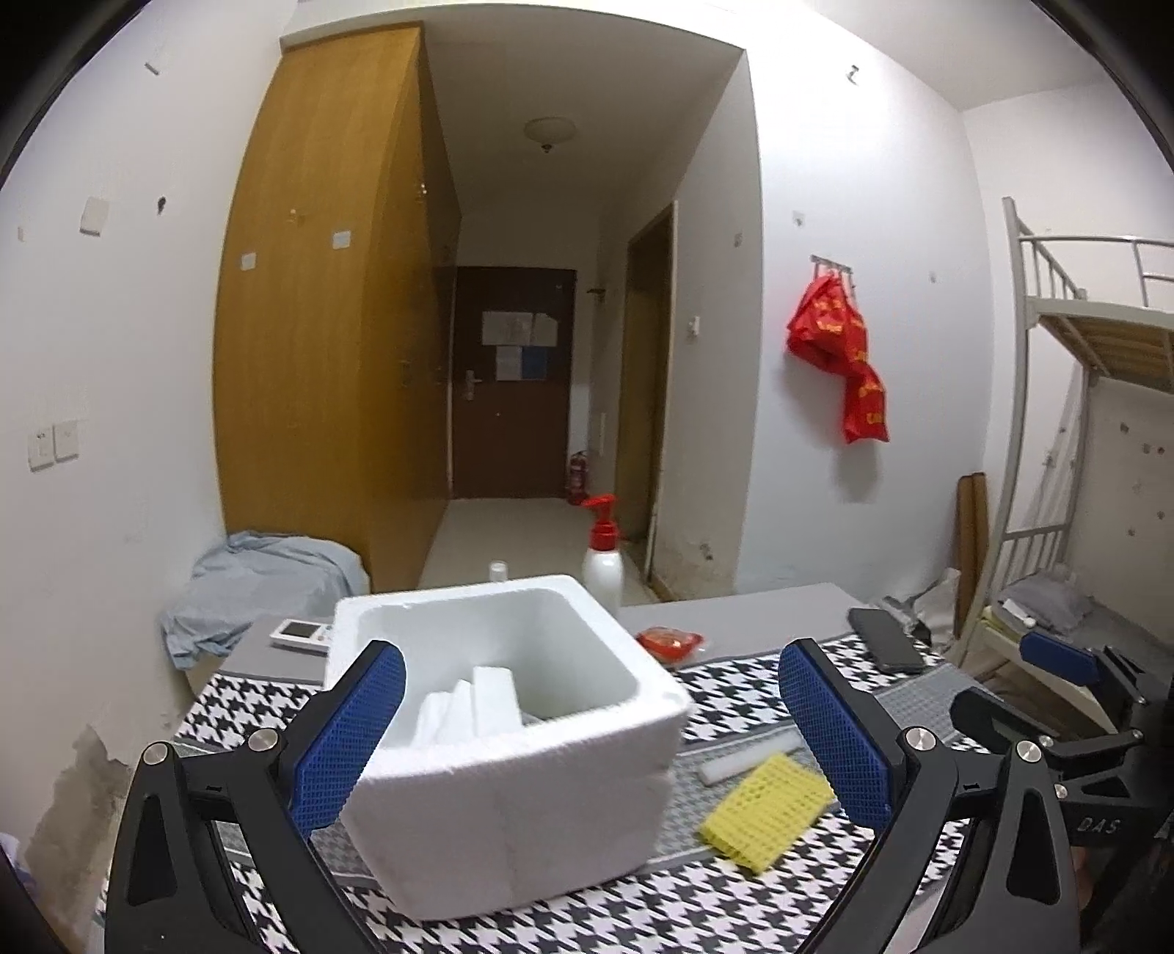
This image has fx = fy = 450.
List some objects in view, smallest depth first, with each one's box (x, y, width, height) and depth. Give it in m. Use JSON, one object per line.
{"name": "white styrofoam box", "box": [326, 576, 364, 344], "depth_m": 0.188}
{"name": "white foam block", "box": [433, 680, 42, 65], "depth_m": 0.255}
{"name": "yellow cloth", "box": [699, 754, 135, 120], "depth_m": 0.267}
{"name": "white foam block", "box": [473, 666, 49, 72], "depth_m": 0.268}
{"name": "white foam block", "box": [698, 729, 105, 57], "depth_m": 0.327}
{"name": "white pump bottle", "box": [581, 494, 43, 122], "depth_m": 0.437}
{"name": "white remote control", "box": [270, 619, 62, 36], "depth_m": 0.462}
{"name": "black smartphone", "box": [847, 608, 80, 66], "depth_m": 0.478}
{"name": "red snack packet", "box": [636, 627, 68, 38], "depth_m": 0.499}
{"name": "wooden wardrobe", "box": [214, 26, 246, 565], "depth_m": 1.186}
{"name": "red plastic bag", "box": [787, 272, 102, 172], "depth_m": 1.226}
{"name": "brown door", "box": [616, 208, 57, 356], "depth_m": 2.691}
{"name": "brown door", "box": [453, 267, 123, 231], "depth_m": 3.781}
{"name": "red fire extinguisher", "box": [566, 451, 22, 55], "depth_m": 3.894}

